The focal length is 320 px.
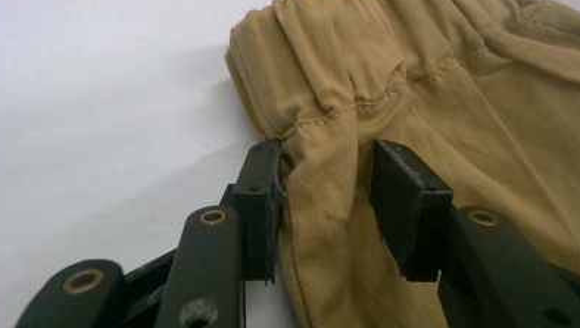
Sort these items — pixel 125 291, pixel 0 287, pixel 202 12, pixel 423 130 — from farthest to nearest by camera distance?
pixel 202 12 > pixel 423 130 > pixel 0 287 > pixel 125 291

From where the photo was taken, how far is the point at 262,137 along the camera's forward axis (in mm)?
120

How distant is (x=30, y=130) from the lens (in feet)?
0.345

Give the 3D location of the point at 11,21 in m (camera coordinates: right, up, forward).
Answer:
(-0.109, 0.056, 0.125)

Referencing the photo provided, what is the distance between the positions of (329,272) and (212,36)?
11.8 centimetres

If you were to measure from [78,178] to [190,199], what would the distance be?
1.37 inches

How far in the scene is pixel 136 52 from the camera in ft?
0.433

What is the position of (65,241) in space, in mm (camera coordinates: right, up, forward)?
(-64, -22, 91)

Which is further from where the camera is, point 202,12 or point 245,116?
point 202,12

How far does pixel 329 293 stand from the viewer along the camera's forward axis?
81 mm

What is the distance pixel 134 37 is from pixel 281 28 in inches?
3.03

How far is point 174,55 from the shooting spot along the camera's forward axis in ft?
0.446

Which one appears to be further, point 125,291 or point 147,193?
point 147,193

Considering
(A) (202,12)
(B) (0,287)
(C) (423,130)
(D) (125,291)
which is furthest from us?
(A) (202,12)

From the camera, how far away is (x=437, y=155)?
106 millimetres

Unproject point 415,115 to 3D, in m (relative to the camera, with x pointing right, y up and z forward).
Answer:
(0.046, 0.018, 0.115)

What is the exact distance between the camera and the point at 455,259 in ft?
0.210

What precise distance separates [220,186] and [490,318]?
8.4 centimetres

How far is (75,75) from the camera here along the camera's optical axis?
0.120m

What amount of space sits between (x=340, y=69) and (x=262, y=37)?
2.5cm

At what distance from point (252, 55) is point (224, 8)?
0.083m

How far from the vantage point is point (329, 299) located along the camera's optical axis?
0.081 meters

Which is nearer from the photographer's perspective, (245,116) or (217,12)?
(245,116)
